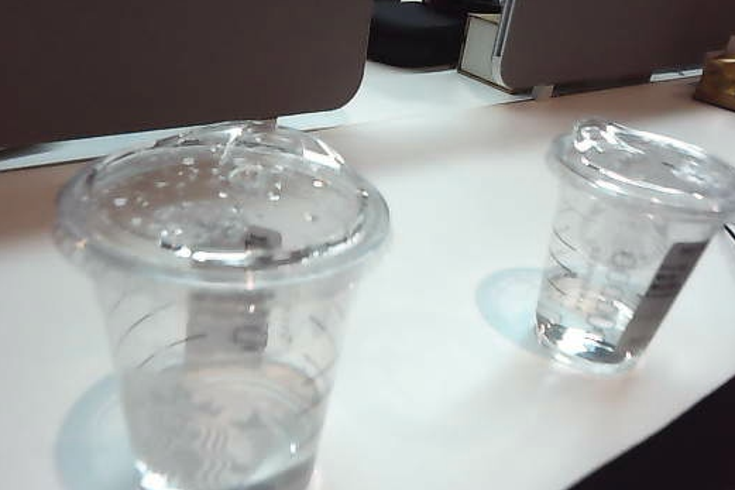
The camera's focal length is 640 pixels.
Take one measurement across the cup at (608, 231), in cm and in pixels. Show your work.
True span ≈ 12.0 cm
Opposite edges: (536, 329), (676, 141)
Apparent span = √((676 - 536)² + (329 - 141)²) = 234 px
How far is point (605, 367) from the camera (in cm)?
34.9
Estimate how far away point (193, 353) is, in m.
0.181
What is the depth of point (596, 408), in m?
0.320
